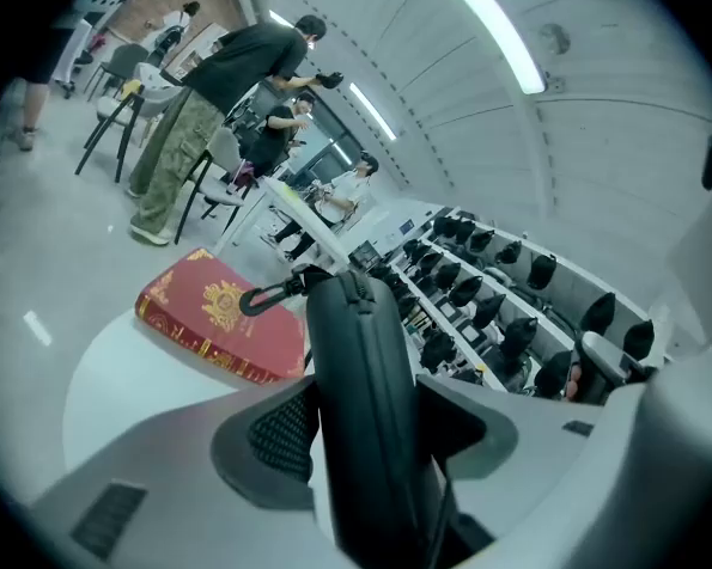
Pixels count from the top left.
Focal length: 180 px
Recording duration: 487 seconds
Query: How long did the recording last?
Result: 487 seconds
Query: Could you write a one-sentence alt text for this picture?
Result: A gripper holds a black zippered case beside a red and gold book, with people and shelves of black bags in the background.
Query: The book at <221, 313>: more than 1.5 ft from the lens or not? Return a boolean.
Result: False
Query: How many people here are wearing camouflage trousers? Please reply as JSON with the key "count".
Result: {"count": 1}
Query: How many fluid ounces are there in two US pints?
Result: Two US pints equal 32 US fluid ounces.
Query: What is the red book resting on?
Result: A white table
